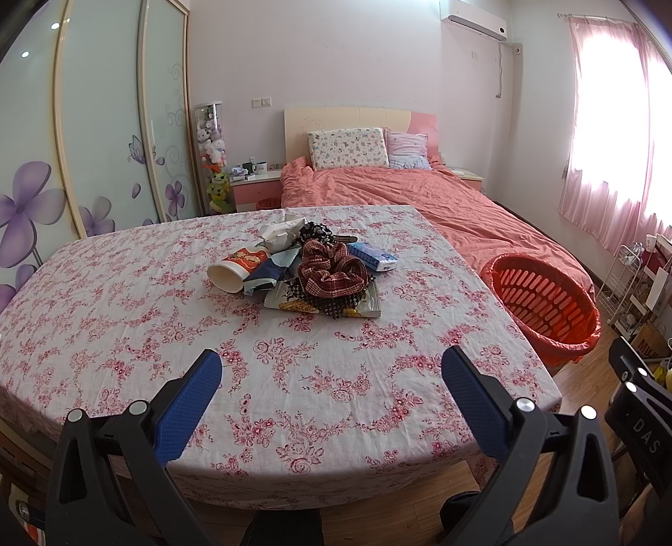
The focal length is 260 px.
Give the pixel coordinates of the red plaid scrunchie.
(332, 268)
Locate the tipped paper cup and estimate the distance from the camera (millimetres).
(235, 270), 336 mm
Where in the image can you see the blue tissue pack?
(372, 256)
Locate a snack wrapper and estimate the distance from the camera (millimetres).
(368, 307), 330 mm
